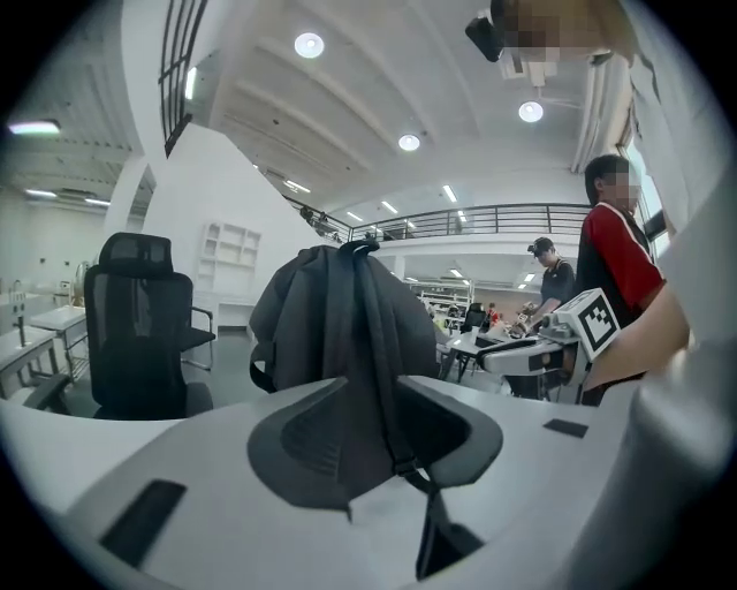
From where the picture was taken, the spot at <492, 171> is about 120.4 in away.
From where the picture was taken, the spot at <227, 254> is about 85.5 in away.
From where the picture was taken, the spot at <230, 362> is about 61.8 in away.
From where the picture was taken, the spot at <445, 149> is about 124.8 in away.
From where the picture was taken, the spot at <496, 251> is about 117.1 in away.
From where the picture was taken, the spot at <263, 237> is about 102.4 in away.
